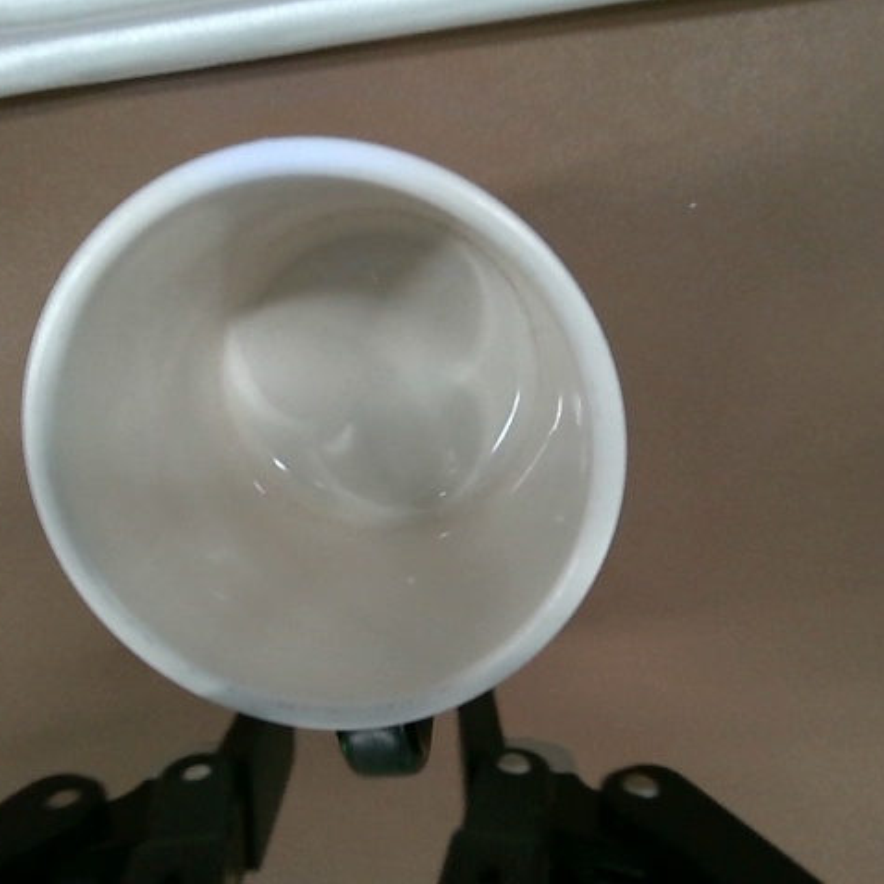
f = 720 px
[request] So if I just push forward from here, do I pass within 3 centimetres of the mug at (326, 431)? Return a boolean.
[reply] false
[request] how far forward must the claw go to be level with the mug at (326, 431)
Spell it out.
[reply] three centimetres
